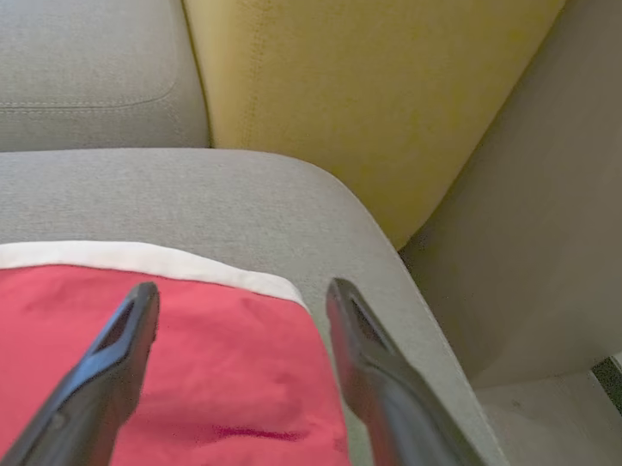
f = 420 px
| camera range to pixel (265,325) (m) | 0.187 |
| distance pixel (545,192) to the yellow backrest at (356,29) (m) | 0.274 |
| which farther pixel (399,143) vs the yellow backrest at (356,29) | pixel (399,143) |
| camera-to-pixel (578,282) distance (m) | 0.495 |
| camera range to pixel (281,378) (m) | 0.172 |
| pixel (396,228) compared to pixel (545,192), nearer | pixel (545,192) |
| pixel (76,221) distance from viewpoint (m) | 0.250 |
